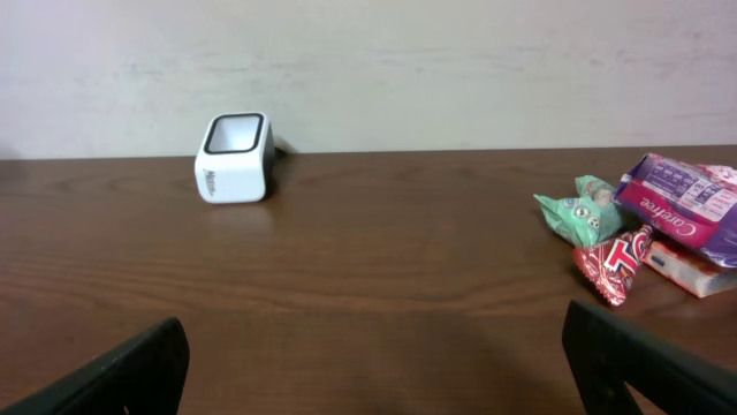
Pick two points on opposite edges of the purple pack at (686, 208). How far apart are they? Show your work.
True span ≈ 6.3 cm
Edge pixels: (670, 237), (712, 166)
Span in pixels = √((712 - 670)² + (237 - 166)²) = 82 px
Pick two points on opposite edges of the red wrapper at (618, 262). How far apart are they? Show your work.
True span ≈ 4.3 cm
Edge pixels: (611, 239), (628, 291)
Span in pixels = √((628 - 611)² + (291 - 239)²) = 55 px
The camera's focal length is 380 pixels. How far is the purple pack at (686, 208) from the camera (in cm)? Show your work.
Depth = focal length × true span / span in pixels = 380 × 6.3 / 82 = 29.2 cm
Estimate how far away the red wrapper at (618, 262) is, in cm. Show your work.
Depth = focal length × true span / span in pixels = 380 × 4.3 / 55 = 29.7 cm
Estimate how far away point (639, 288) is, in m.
0.328
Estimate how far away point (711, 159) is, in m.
0.528
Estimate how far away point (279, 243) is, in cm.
41.6
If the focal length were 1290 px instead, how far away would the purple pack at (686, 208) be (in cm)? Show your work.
Depth = focal length × true span / span in pixels = 1290 × 6.3 / 82 = 99.1 cm
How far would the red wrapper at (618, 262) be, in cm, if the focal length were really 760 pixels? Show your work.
Depth = focal length × true span / span in pixels = 760 × 4.3 / 55 = 59.4 cm
